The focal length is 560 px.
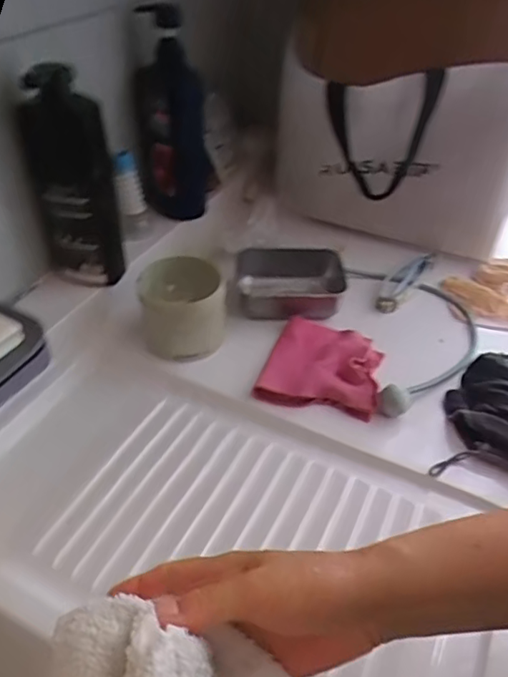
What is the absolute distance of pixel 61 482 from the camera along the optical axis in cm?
57.1

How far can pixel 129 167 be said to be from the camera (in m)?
0.754

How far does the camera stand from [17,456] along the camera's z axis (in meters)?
0.552

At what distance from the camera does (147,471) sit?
59.3 cm

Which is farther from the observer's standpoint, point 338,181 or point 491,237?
point 491,237

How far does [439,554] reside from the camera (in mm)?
310

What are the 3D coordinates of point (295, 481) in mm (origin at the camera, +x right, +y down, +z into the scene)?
(40, 140, 548)

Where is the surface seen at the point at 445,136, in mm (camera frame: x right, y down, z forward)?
(296, -312, 864)

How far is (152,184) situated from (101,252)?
0.568 ft

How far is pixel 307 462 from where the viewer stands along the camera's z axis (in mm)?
542

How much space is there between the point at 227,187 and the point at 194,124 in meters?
0.162

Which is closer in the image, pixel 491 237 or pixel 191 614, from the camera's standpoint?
pixel 191 614

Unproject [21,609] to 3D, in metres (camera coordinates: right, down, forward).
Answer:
(-0.179, 0.208, 0.436)

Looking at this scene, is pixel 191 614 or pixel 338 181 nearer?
pixel 191 614

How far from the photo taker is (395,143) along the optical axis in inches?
34.41

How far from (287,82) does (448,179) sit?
0.252m

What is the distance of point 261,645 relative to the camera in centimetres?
32.8

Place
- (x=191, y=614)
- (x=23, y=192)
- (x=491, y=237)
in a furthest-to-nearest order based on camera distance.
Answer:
(x=491, y=237), (x=23, y=192), (x=191, y=614)

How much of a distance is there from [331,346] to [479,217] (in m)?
0.373

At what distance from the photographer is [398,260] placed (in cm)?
85.2

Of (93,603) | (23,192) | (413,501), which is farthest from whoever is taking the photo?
(23,192)

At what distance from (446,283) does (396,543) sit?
0.516 m
